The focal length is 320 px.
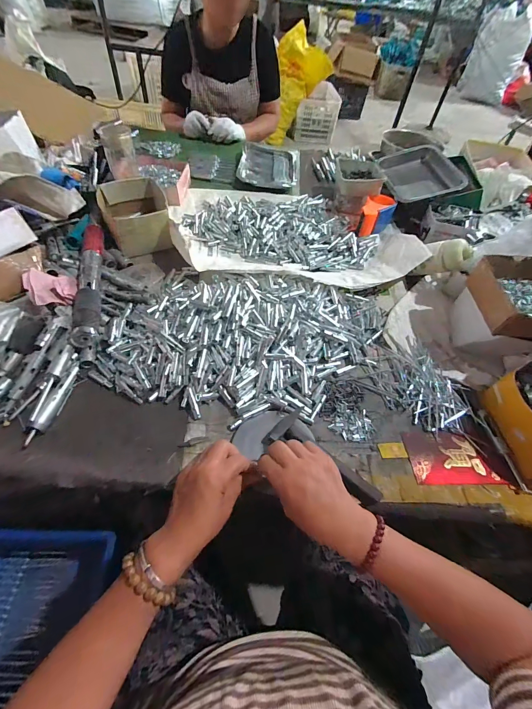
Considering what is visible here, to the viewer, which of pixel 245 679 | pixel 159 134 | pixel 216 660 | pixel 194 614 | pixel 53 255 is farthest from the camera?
pixel 159 134

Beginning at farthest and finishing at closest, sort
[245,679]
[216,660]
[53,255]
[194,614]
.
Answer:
[53,255], [194,614], [216,660], [245,679]

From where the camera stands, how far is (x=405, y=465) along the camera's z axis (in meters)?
0.501

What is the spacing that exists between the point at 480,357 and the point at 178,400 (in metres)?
0.618

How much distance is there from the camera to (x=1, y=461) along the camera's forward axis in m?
0.445

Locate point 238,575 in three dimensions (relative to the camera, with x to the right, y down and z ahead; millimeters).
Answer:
(-58, 469, 679)

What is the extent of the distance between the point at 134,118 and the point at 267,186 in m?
1.391

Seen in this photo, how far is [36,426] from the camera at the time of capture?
0.456 m

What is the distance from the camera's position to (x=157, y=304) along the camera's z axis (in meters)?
0.616

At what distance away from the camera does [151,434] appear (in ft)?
1.603

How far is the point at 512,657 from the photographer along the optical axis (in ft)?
0.998

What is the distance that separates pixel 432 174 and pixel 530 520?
3.251ft

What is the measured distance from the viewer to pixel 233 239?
2.615ft

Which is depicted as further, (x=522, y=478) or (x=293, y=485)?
(x=522, y=478)

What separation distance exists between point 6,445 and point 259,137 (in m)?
1.431

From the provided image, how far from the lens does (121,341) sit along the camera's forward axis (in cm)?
56.8

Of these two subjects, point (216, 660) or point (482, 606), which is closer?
point (482, 606)

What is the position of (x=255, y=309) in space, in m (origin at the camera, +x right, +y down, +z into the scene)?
(-0.019, -0.082, 0.579)

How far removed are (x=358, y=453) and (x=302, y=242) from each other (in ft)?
1.751

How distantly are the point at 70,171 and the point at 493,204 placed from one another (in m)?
1.169

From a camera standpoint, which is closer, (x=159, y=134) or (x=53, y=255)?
(x=53, y=255)

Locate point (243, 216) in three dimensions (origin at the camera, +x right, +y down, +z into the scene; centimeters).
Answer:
(-5.9, -36.5, 84.1)

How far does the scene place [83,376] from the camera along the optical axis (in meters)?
0.541
